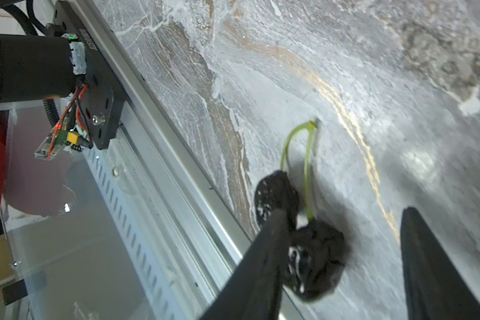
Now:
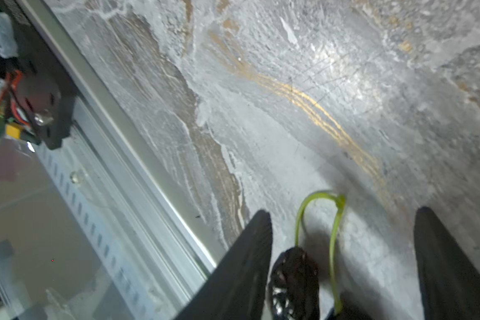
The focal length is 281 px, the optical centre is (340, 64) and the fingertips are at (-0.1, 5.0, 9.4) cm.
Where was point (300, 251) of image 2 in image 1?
[282, 173]
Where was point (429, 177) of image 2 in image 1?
[369, 91]
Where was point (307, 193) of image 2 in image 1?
[289, 131]
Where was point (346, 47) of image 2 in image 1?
[311, 9]
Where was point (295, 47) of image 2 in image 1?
[279, 18]
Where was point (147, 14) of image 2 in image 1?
[182, 20]
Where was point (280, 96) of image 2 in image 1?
[270, 57]
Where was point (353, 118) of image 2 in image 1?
[318, 60]
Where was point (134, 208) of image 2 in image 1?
[159, 191]
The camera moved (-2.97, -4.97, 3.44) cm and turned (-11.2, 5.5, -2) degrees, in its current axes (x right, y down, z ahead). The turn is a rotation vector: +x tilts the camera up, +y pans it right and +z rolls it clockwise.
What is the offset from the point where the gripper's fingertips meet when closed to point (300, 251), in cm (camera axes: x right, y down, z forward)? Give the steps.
Match in image 1: (282, 173)
Lens distortion: small
Without the rotation = (282, 173) rotated by (11.2, -5.5, 2) degrees = (254, 113)
Parallax in y = 113 − 251 = -138 px
Pixels from centre = 113 − 64 = 49 px
Depth = (focal length × move down − pixels from centre × move ahead) / parallax = (281 × (-4.97) − 49 × 3.44) / (-138) = (-1396.57 − 168.56) / (-138) = -1565.13 / (-138) = 11.3 cm
Right of the camera ≈ -1.6 cm
Down from the camera ≈ 7.0 cm
Offset = (right, down, depth) − fingertips = (-1.6, 7.0, 11.3) − (-0.1, 5.0, 9.4) = (-1.5, 2.0, 1.9) cm
Would closing now pinch that exact spot? no
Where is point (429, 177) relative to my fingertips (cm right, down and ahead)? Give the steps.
Match in image 1: (369, 91)
Lens distortion: small
Without the rotation = (369, 91) rotated by (11.2, -5.5, 2) degrees = (342, 36)
Parallax in y = 36 − 177 = -141 px
Pixels from centre = 36 − 64 = -28 px
Depth = (focal length × move down − pixels from centre × move ahead) / parallax = (281 × (-4.97) − (-28) × 3.44) / (-141) = (-1396.57 − (-96.32)) / (-141) = -1300.25 / (-141) = 9.2 cm
Right of the camera ≈ 2.9 cm
Down from the camera ≈ 3.5 cm
Offset = (right, down, depth) − fingertips = (2.9, 3.5, 9.2) − (-0.1, 5.0, 9.4) = (3.0, -1.5, -0.2) cm
Would closing now pinch that exact spot? maybe
